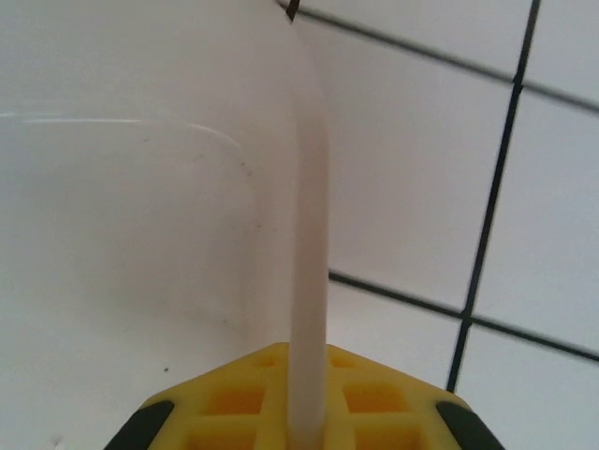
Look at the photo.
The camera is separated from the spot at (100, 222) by 5.1 in.
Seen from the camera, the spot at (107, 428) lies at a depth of 4.8 in.
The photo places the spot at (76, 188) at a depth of 5.1 in.
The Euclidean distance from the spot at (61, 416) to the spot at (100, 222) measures 2.6 in.
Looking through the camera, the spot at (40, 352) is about 4.8 in away.
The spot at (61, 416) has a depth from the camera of 4.7 in.
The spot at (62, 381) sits 4.8 in from the camera.
